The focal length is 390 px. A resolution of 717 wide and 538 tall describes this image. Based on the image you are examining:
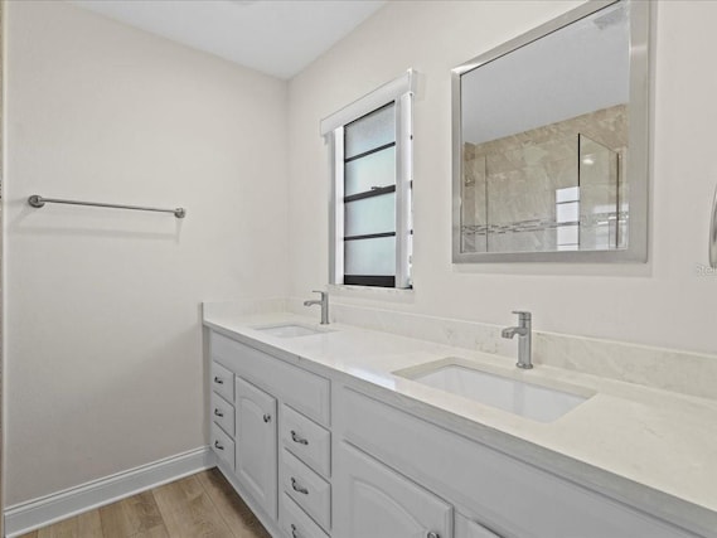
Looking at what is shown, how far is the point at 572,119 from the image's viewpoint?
3.87 feet

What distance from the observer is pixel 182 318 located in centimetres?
215

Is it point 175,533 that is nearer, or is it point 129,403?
point 175,533

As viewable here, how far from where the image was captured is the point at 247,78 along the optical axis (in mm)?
2400

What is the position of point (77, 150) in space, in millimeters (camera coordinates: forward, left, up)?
(1841, 1349, 569)

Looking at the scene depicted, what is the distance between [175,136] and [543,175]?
74.2 inches

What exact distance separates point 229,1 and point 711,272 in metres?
2.12

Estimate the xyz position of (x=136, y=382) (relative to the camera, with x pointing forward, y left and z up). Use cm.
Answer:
(201, 116, -59)

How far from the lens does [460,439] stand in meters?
0.86

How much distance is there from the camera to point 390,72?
5.92 ft

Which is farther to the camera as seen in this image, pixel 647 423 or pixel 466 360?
pixel 466 360

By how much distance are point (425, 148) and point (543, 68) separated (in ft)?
1.68

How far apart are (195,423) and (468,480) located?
185 centimetres

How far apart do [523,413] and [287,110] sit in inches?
89.8

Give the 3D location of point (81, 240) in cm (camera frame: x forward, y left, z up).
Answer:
(185, 134, 14)

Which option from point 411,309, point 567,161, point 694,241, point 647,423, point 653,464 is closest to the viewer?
point 653,464

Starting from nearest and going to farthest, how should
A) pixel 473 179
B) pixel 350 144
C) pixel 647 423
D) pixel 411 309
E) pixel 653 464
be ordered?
pixel 653 464 < pixel 647 423 < pixel 473 179 < pixel 411 309 < pixel 350 144

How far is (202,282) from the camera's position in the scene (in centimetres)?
222

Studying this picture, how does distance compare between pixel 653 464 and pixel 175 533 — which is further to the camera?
pixel 175 533

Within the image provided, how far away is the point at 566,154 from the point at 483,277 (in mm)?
486

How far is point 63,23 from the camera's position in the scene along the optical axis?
1811 mm

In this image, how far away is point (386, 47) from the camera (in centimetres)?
182

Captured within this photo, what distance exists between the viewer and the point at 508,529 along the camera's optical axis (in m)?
0.77
